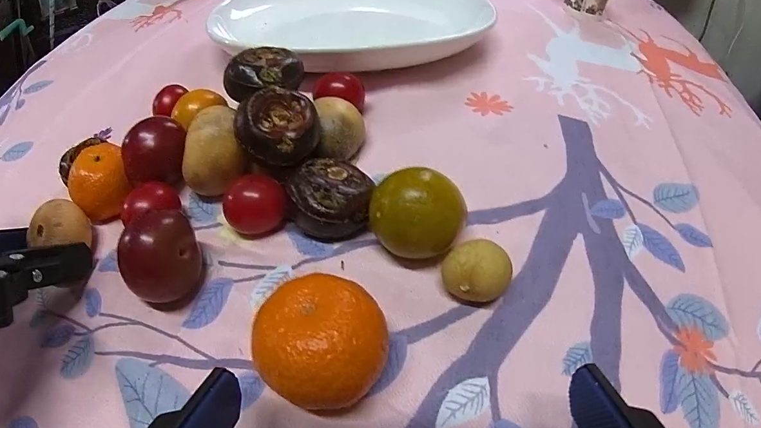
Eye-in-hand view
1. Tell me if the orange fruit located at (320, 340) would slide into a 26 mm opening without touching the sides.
no
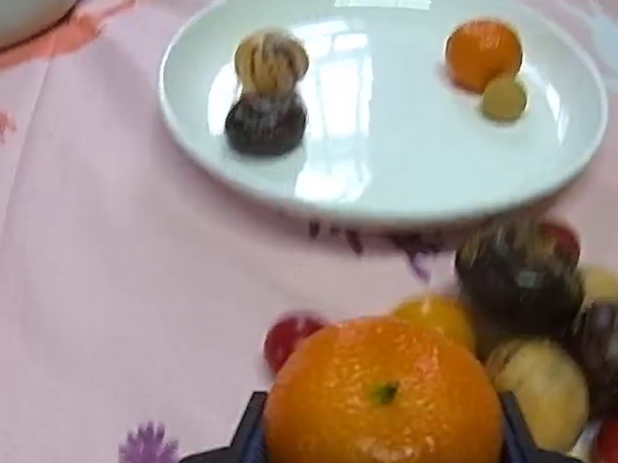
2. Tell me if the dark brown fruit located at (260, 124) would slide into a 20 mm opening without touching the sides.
no
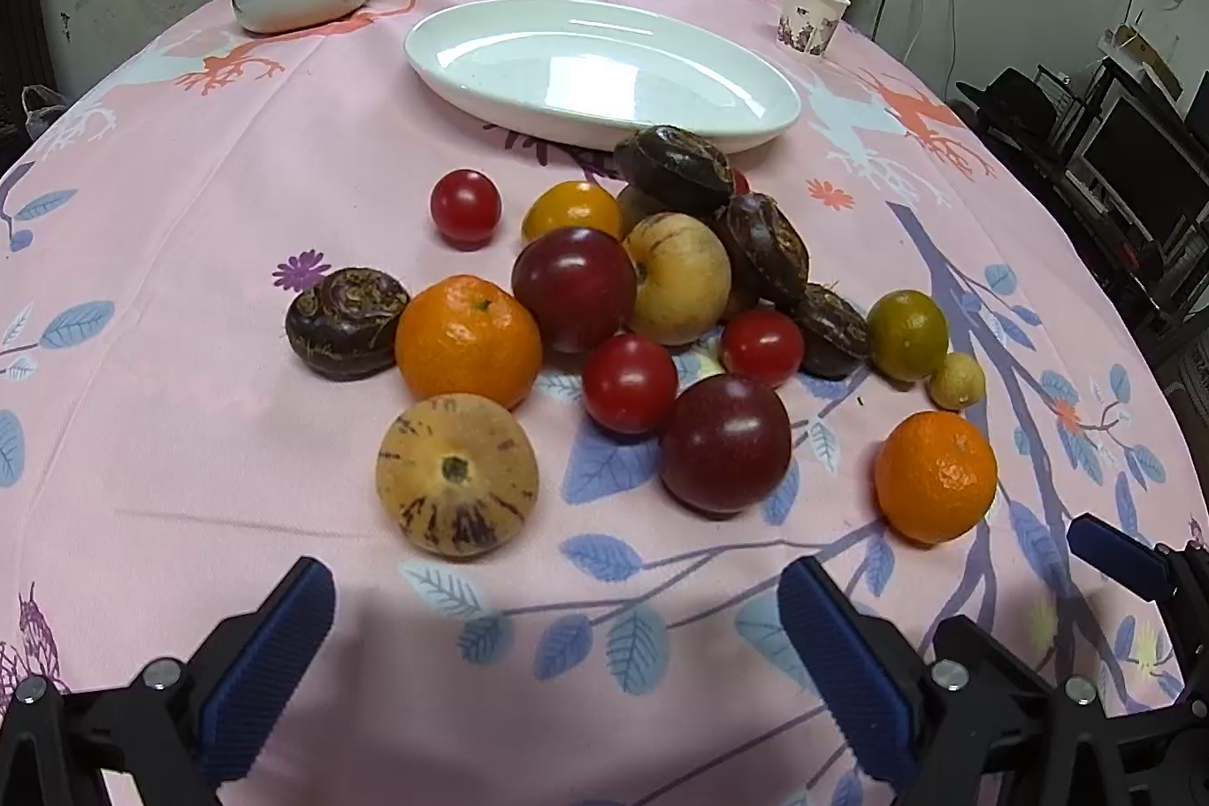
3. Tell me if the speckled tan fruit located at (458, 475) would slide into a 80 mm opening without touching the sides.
yes
